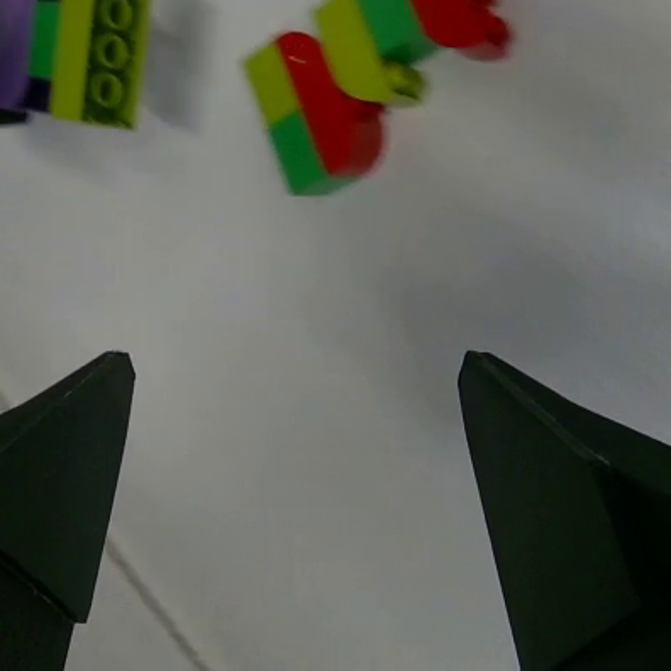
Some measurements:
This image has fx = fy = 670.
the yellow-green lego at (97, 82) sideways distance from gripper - left: 8.2 cm
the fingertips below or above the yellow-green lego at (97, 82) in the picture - below
